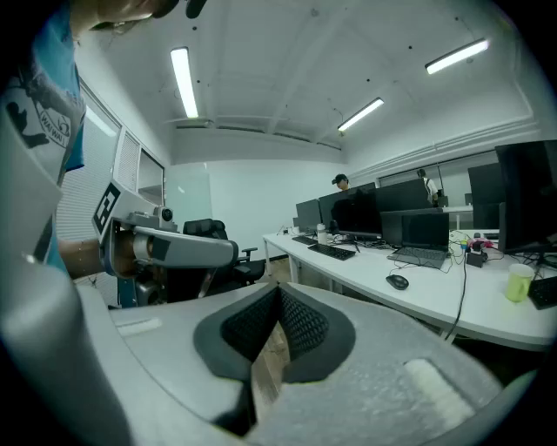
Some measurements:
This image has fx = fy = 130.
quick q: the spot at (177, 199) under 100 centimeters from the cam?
No.

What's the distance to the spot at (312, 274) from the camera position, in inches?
Approximately 83.1 inches.

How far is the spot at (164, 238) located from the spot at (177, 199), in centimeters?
Approximately 308.8 centimeters.

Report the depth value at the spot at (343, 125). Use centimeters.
Approximately 226.5 centimeters.

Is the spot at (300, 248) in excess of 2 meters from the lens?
No.

